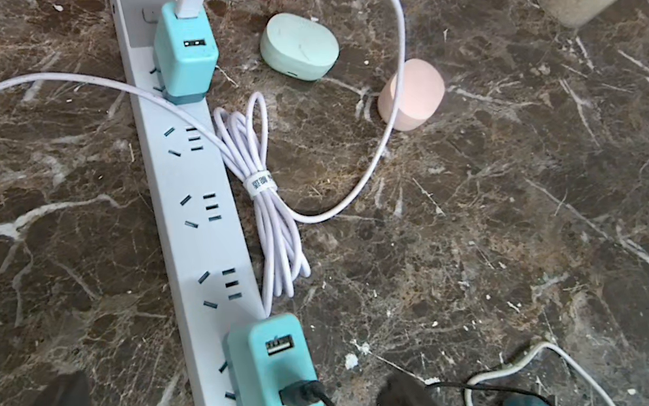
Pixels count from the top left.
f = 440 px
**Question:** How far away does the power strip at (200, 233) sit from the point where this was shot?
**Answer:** 24.1 cm.

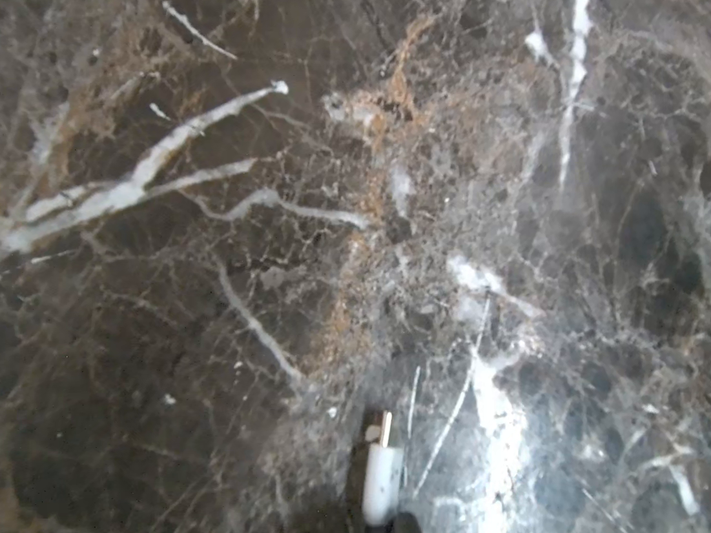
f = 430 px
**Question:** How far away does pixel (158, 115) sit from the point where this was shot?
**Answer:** 12.4 cm.

